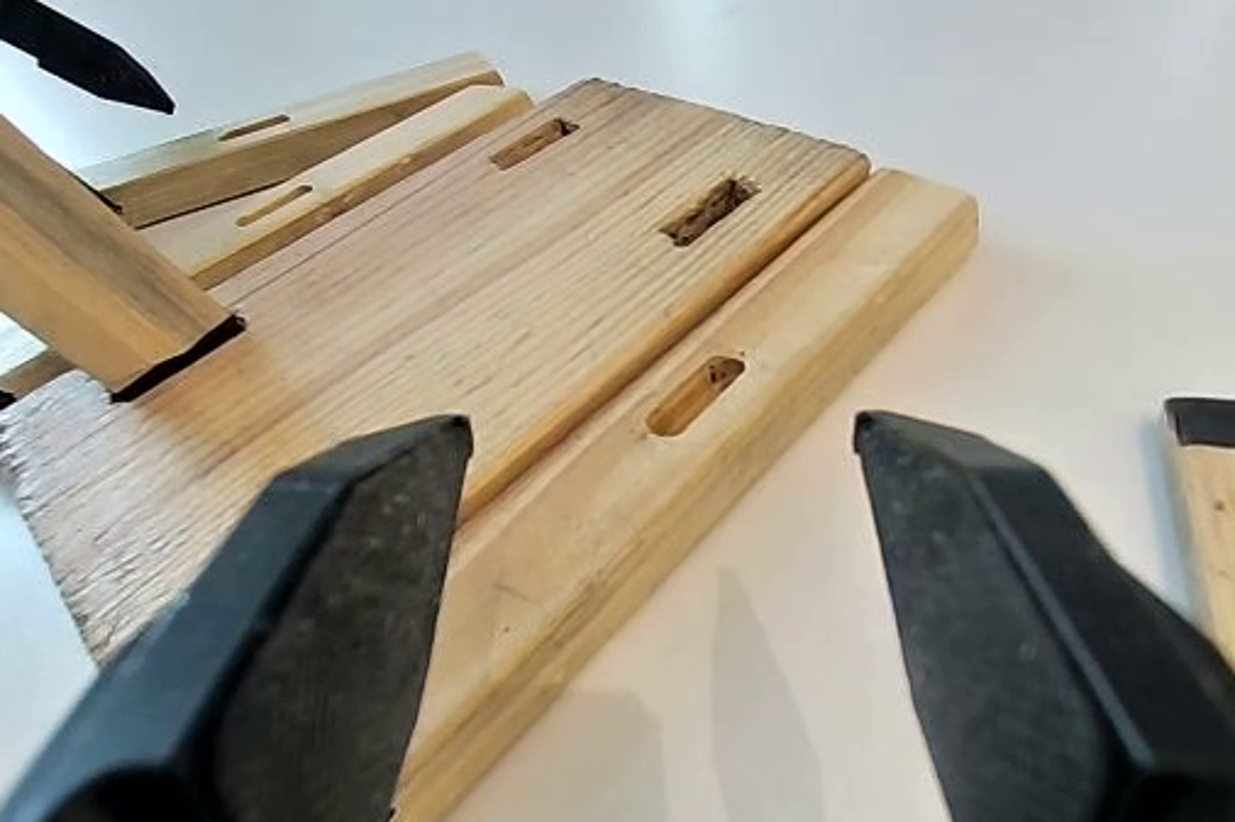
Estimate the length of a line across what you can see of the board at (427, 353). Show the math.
Real span ~ 21.6 cm
Opposite edges: (50, 565), (812, 139)
Apparent span = sqrt((812 - 50)**2 + (565 - 139)**2) = 873 px
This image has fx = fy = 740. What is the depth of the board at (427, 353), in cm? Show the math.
Depth = focal length * real span / apparent span = 740 * 21.6 / 873 = 18.3 cm
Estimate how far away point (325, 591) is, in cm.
6.5
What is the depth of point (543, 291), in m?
0.194
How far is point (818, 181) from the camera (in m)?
0.208
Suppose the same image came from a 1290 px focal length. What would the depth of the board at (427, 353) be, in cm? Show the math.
Depth = focal length * real span / apparent span = 1290 * 21.6 / 873 = 31.9 cm
